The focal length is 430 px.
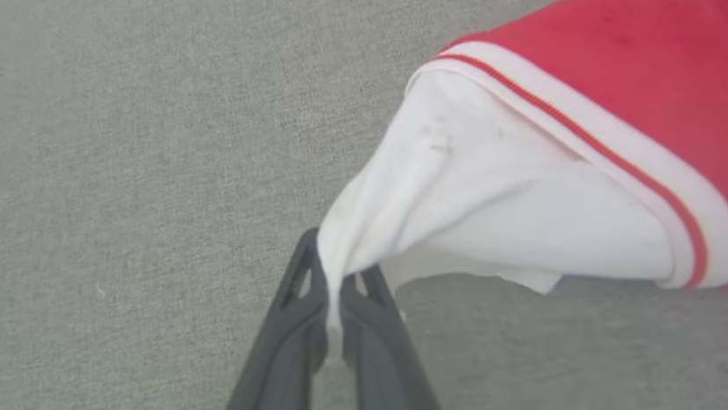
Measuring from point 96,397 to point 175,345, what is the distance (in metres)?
0.041

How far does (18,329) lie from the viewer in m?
0.192

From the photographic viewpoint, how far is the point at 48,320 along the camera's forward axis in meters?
0.191

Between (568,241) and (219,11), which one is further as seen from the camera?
(219,11)

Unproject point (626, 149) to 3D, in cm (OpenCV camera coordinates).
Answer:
(6.8, -1.4, 11.3)

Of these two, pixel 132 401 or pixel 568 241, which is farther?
pixel 132 401

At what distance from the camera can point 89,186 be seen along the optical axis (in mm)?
215

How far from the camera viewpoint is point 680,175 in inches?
4.32

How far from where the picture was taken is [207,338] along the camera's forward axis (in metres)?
0.175

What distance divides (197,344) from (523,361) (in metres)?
0.128

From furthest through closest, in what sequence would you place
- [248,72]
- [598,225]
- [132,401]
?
[248,72]
[132,401]
[598,225]

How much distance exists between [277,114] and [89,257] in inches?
4.42

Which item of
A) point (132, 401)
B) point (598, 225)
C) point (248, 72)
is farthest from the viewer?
point (248, 72)

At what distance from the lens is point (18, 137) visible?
0.240 meters

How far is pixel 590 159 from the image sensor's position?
0.112 m

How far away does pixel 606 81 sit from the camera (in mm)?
128

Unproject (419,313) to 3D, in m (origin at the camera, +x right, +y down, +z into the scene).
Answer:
(0.021, 0.042, 0.167)

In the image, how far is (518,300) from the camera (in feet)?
0.540

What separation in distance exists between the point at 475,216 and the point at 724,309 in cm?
11.9

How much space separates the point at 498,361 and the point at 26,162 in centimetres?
26.0

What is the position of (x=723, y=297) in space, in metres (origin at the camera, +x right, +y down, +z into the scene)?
(0.131, 0.034, 0.156)

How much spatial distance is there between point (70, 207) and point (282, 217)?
0.379 ft

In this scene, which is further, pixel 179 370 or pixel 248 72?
pixel 248 72
